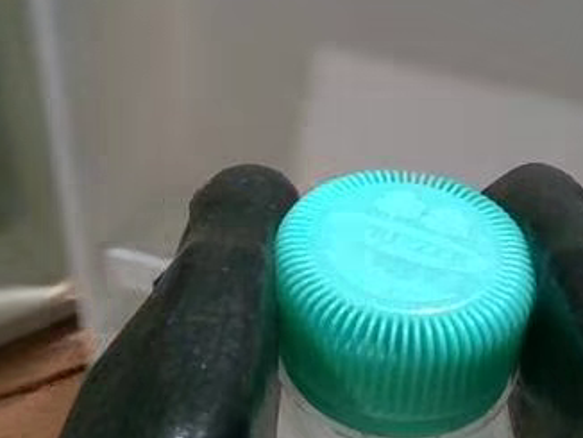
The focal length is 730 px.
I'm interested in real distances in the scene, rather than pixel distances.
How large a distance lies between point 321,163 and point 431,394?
31.5 centimetres

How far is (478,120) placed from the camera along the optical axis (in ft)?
1.088

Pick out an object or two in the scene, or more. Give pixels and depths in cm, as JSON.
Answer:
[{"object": "teal cap", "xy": [403, 294], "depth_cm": 7.4}]

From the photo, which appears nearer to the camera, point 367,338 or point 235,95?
point 367,338

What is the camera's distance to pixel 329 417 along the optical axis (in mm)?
81

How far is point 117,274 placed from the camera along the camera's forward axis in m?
0.386

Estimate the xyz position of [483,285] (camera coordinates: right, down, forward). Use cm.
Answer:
(2.0, 0.7, 7.5)

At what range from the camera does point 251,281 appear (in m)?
0.073

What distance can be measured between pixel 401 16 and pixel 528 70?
61mm

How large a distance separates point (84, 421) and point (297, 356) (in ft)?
0.077

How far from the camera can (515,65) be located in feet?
1.007

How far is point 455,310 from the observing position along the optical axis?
72 mm

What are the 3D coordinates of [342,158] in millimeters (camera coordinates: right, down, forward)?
(27, -32, 377)

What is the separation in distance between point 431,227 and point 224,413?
3.3cm

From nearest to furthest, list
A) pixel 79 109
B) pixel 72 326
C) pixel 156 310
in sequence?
pixel 156 310 < pixel 79 109 < pixel 72 326

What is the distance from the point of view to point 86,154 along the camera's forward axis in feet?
1.117

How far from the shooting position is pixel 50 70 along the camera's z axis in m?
0.305

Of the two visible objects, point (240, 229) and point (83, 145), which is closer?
point (240, 229)
